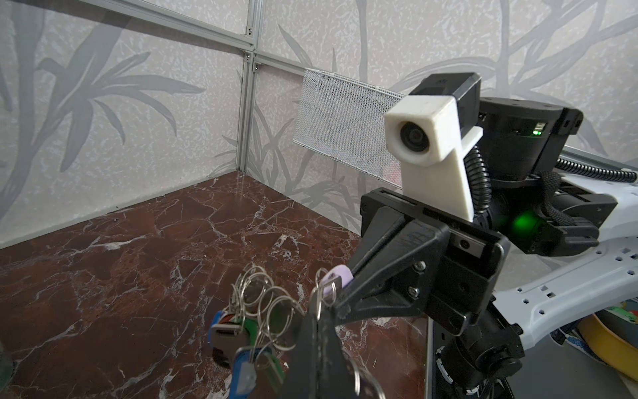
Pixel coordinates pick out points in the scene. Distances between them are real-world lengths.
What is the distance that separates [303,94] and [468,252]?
573 millimetres

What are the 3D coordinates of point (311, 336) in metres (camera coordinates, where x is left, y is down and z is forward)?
(0.002, 0.045, 0.078)

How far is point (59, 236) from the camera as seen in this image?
0.422m

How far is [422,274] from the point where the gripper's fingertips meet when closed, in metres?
0.087

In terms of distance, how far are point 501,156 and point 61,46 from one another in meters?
0.650

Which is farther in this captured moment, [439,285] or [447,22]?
[447,22]

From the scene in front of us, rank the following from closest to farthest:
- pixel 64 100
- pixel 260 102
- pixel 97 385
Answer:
pixel 97 385 → pixel 64 100 → pixel 260 102

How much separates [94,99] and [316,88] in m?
0.487

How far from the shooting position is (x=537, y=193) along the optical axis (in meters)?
0.195

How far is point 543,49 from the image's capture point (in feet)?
1.472

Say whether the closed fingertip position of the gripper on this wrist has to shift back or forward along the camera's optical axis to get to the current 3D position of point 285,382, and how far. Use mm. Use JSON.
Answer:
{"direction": "back", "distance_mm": 32}

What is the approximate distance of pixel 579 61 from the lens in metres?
0.433

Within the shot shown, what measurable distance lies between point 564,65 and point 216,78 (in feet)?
2.693

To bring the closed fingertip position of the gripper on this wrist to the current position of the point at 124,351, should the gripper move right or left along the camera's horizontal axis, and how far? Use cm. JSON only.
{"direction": "left", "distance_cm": 26.6}

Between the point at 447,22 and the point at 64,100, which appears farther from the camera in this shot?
the point at 447,22

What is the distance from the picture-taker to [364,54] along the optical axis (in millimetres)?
593

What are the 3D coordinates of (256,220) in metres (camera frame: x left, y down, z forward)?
(0.169, 0.057, 0.616)

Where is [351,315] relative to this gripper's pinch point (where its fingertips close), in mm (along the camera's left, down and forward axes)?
(-21, 14, 40)

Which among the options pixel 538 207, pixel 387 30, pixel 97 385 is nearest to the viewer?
pixel 538 207

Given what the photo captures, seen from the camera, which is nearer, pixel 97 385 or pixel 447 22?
pixel 97 385

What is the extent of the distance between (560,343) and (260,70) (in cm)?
105.6

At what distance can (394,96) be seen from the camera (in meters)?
0.558

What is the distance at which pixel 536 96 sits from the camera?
0.473m

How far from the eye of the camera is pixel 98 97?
1.473 feet

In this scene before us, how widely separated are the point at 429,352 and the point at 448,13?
0.664 m

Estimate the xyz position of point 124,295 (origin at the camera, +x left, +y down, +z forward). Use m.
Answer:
(0.317, 0.149, 0.367)

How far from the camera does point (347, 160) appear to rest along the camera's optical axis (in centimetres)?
59.7
